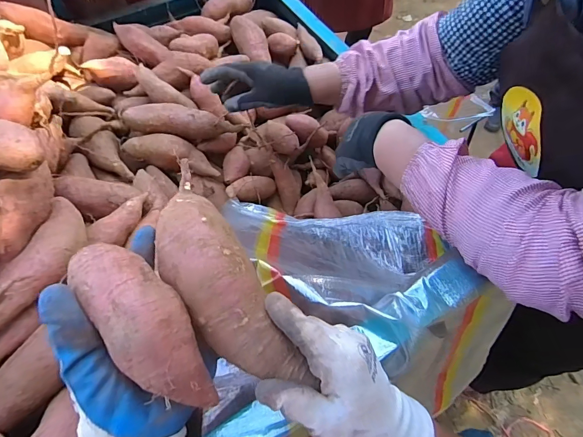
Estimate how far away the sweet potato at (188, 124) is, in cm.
63.1
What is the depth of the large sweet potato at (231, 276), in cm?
29.5
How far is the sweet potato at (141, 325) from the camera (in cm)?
25.2
